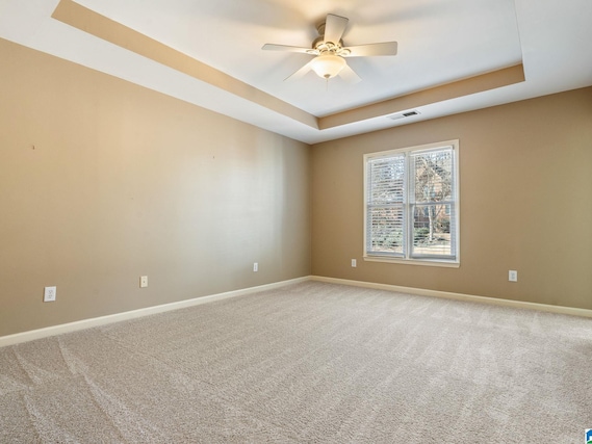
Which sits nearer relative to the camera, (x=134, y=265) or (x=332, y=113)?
(x=134, y=265)

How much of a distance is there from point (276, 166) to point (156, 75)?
7.62 ft

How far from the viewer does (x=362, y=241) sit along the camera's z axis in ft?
17.0

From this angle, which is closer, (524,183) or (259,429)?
(259,429)

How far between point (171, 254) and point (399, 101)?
3484 mm

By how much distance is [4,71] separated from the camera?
99.6 inches

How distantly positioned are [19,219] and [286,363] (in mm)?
2483

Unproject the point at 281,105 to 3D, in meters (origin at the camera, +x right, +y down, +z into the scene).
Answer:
(-0.20, -1.57, 4.26)

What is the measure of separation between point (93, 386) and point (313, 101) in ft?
12.7

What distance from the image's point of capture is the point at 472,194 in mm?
4168

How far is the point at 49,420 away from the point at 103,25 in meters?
2.78

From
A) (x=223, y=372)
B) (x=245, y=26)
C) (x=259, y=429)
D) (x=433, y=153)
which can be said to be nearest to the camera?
(x=259, y=429)

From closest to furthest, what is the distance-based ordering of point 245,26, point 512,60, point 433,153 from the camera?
point 245,26 → point 512,60 → point 433,153

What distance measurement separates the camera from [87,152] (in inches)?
118

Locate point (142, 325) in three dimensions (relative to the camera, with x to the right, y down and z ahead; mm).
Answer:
(-1488, 1006, 3024)

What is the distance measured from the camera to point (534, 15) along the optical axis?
7.51 ft

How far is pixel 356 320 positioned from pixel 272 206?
7.91 ft

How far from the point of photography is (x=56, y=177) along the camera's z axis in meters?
2.80

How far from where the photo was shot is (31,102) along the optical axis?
267 cm

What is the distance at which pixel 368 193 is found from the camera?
5.17m

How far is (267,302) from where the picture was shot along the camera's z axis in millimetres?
4053

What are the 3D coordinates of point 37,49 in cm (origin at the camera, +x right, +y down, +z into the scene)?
(-222, -149, 268)

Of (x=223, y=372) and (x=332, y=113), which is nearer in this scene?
(x=223, y=372)
